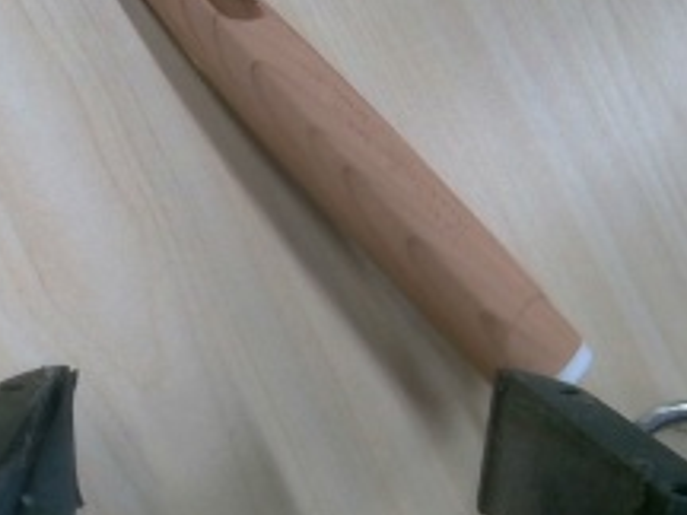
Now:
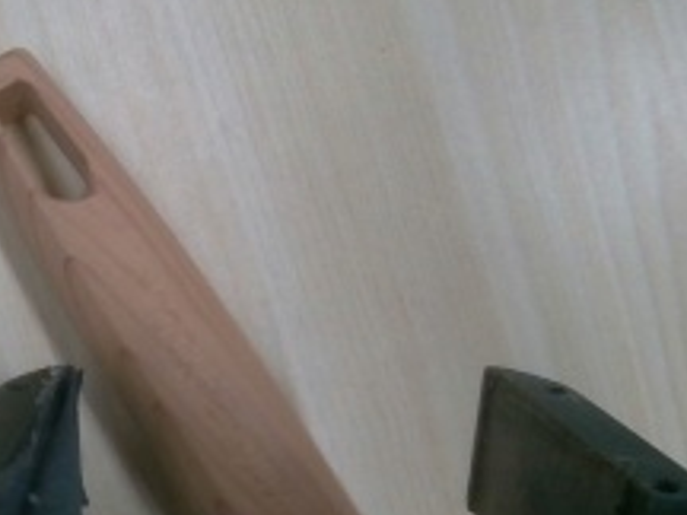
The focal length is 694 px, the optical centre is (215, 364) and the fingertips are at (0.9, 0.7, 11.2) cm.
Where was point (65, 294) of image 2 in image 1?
[249, 97]
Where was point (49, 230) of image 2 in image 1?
[235, 43]
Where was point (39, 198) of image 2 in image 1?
[223, 20]
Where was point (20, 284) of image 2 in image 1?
[191, 112]
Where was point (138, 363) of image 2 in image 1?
[326, 136]
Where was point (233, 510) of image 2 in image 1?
[425, 243]
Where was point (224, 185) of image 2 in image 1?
[322, 31]
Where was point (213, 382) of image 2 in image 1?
[388, 145]
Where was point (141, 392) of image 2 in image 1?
[329, 161]
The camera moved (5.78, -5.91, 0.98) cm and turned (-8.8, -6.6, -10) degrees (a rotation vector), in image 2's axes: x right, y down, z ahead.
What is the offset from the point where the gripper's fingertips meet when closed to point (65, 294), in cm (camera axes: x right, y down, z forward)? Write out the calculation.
Match in image 1: (249, 97)
Lens distortion: small
Without the rotation = (249, 97) rotated by (8.8, 6.6, 10) degrees = (396, -21)
Shift in x = 396 - 65 = 331 px
Pixels from centre = 396 - 215 = 181 px
Depth = (focal length * move right - pixels from centre * move ahead) / shift = (694 * 5.78 - 181 * 0.98) / 331 = (4011.32 - 177.38) / 331 = 3833.94 / 331 = 11.6 cm
Right of the camera = (x - centre x) * depth / focal length = (65 - 215) * 11.6 / 694 = -2.5 cm
Down from the camera = (y - centre y) * depth / focal length = (294 - 364) * 11.6 / 694 = -1.2 cm
Offset = (right, down, depth) - fingertips = (-2.5, -1.2, 11.6) - (0.9, 0.7, 11.2) = (-3.4, -1.9, 0.4) cm
Is that point where the fingertips would close? maybe
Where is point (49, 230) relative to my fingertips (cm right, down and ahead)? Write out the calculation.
Match in image 1: (235, 43)
Lens distortion: small
Without the rotation = (235, 43) rotated by (8.8, 6.6, 10) degrees = (392, -86)
Shift in x = 392 - 49 = 343 px
Pixels from centre = 392 - 215 = 177 px
Depth = (focal length * move right - pixels from centre * move ahead) / shift = (694 * 5.78 - 177 * 0.98) / 343 = (4011.32 - 173.46) / 343 = 3837.86 / 343 = 11.2 cm
Right of the camera = (x - centre x) * depth / focal length = (49 - 215) * 11.2 / 694 = -2.7 cm
Down from the camera = (y - centre y) * depth / focal length = (230 - 364) * 11.2 / 694 = -2.2 cm
Offset = (right, down, depth) - fingertips = (-2.7, -2.2, 11.2) - (0.9, 0.7, 11.2) = (-3.6, -2.9, 0.0) cm
Is that point where the fingertips would close? no
